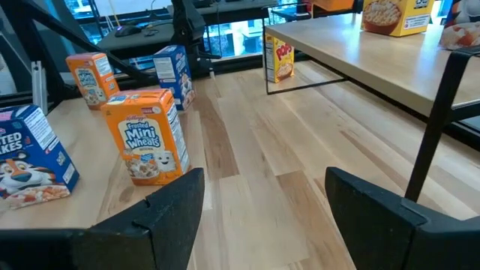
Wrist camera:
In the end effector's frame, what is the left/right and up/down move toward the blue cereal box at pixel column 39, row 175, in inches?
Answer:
Left by 10.6 inches, then down by 3.9 inches
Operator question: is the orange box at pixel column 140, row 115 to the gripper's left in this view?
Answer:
Yes
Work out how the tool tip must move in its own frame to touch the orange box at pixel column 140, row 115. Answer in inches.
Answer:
Left by 5.1 inches, then down by 0.8 inches, then forward by 6.8 inches
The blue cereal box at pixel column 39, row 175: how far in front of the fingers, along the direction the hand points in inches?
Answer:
6.7 inches
